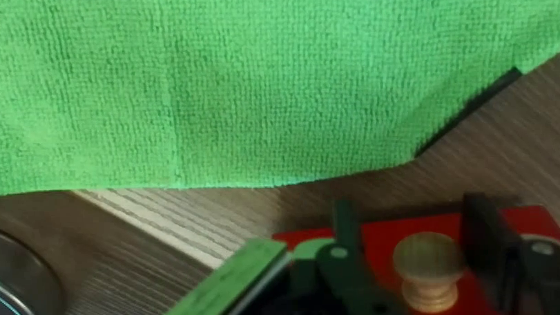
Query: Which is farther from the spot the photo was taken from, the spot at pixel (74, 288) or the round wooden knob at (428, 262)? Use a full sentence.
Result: Of the two, the spot at pixel (74, 288) and the round wooden knob at (428, 262), the farther is the spot at pixel (74, 288).
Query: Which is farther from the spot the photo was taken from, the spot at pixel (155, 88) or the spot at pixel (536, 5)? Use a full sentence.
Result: Of the two, the spot at pixel (155, 88) and the spot at pixel (536, 5), the farther is the spot at pixel (155, 88).
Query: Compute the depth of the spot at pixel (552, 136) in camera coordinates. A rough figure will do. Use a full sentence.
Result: The distance from the camera to the spot at pixel (552, 136) is 20cm.
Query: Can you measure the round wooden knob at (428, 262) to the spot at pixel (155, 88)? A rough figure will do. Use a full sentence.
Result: In the real scene, the round wooden knob at (428, 262) and the spot at pixel (155, 88) are separated by 12cm, point to point.
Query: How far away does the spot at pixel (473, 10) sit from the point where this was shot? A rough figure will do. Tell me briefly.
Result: The spot at pixel (473, 10) sits 18cm from the camera.
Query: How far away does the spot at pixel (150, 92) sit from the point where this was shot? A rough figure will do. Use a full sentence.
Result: In camera coordinates, the spot at pixel (150, 92) has a depth of 20cm.
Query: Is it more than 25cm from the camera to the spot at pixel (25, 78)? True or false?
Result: False
